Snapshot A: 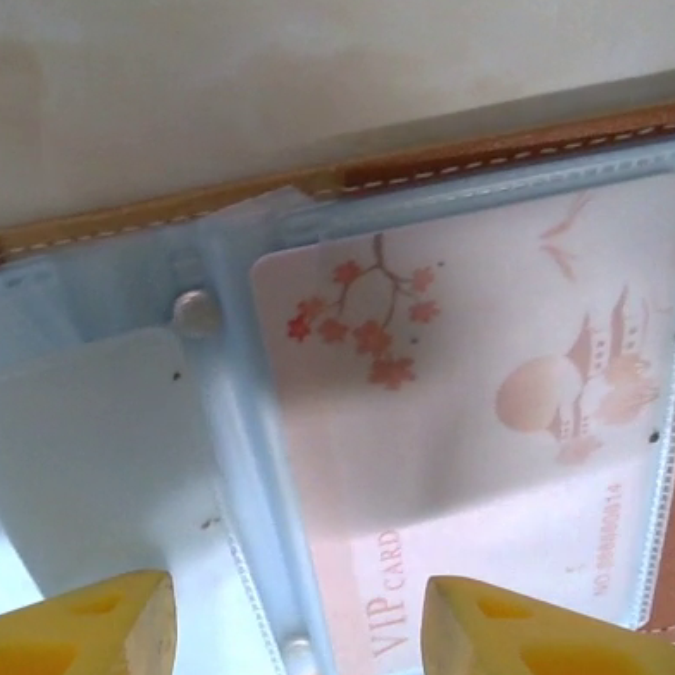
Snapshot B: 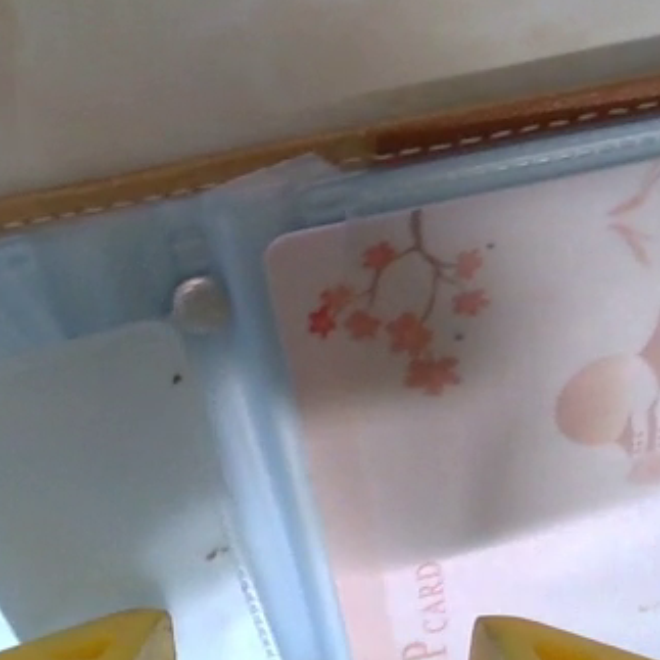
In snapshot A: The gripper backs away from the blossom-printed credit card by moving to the left.
